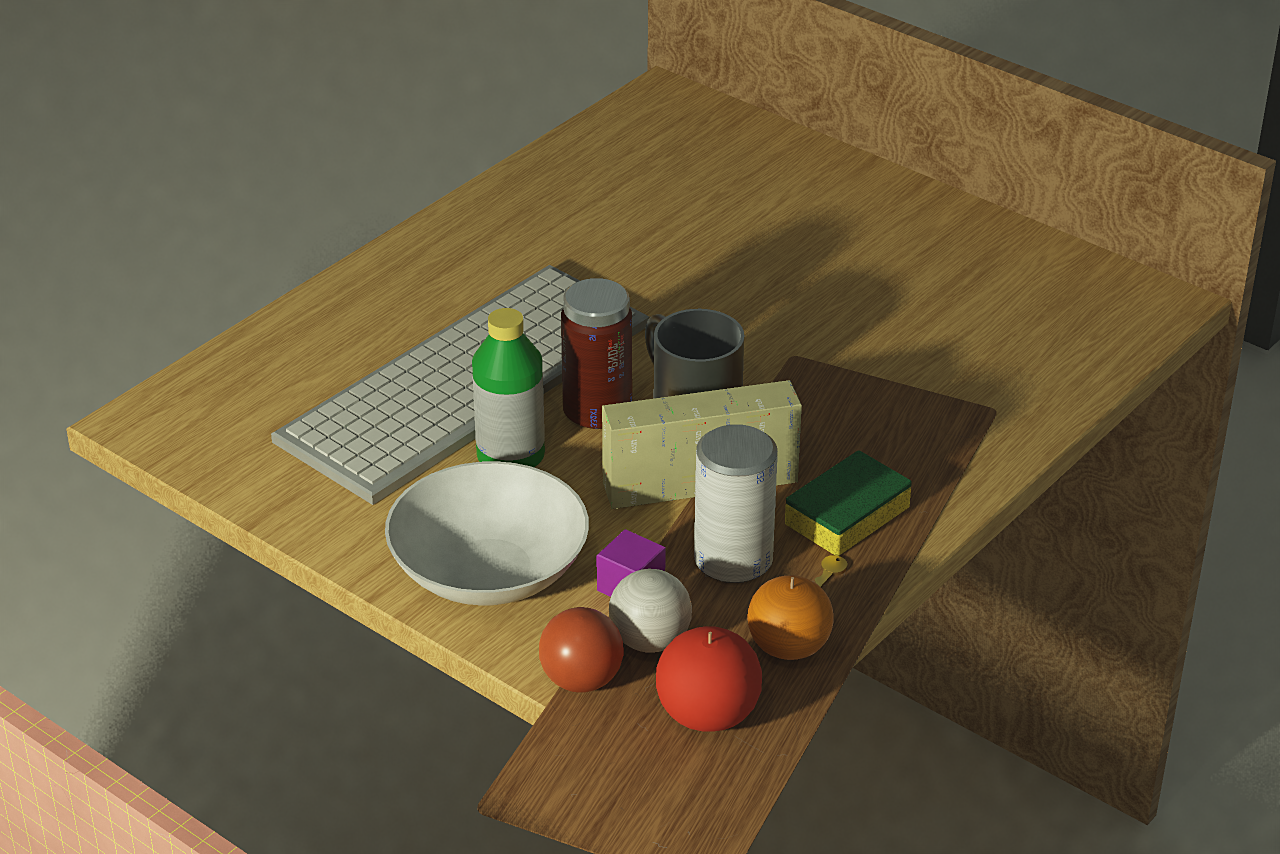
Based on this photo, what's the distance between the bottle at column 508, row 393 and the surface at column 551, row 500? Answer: ~0.10 meters.
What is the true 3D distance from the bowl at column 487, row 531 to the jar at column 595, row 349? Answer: ~0.19 meters.
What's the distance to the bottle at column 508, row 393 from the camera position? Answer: ~2.15 meters.
